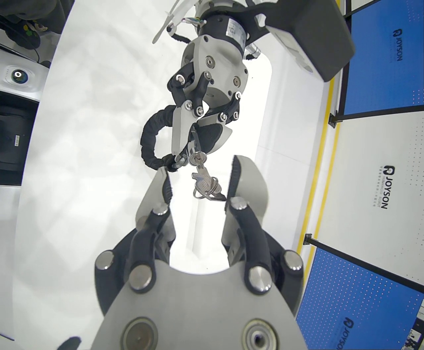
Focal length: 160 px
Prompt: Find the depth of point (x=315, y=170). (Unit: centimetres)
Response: 188 centimetres.

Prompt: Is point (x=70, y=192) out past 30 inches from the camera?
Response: No.

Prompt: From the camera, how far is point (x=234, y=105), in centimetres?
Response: 19 centimetres.

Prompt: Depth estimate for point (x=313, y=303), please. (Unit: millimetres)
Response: 1706 millimetres.

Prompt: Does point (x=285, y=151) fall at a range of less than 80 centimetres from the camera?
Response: No.

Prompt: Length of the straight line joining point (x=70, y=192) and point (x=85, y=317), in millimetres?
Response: 330 millimetres.

